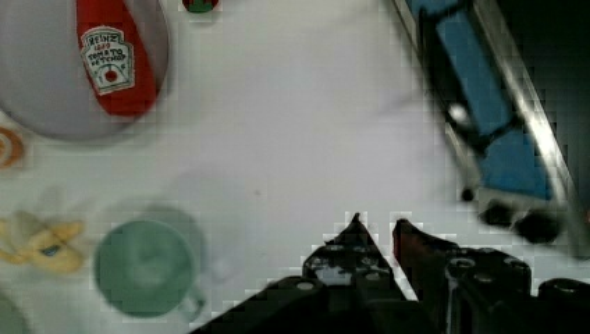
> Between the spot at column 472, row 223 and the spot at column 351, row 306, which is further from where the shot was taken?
spot at column 472, row 223
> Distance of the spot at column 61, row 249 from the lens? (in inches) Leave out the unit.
21.0
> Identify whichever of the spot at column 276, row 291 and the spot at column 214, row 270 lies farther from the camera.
spot at column 214, row 270
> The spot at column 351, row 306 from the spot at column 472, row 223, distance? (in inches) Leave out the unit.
19.3
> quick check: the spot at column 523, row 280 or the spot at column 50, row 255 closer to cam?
spot at column 523, row 280
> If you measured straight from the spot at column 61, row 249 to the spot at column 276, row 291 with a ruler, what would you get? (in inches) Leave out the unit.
20.6
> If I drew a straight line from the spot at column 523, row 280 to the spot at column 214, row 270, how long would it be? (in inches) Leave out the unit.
18.3
